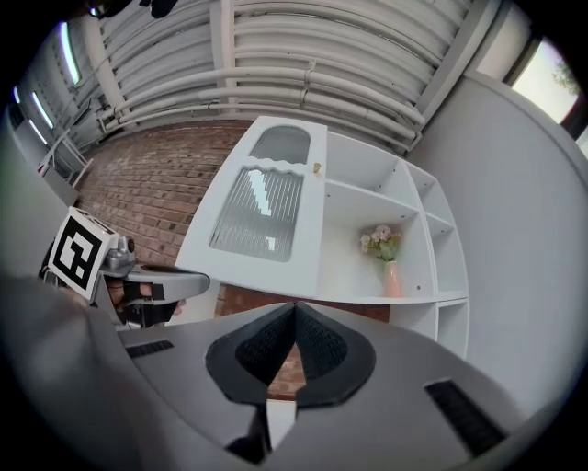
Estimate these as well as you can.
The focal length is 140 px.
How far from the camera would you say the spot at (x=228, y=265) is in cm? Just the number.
25.7
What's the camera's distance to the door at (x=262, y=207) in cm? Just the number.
31.9
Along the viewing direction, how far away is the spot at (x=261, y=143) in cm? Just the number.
41.8
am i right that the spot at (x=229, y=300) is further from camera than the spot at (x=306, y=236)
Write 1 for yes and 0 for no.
1
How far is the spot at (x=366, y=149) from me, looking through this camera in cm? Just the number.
54.5
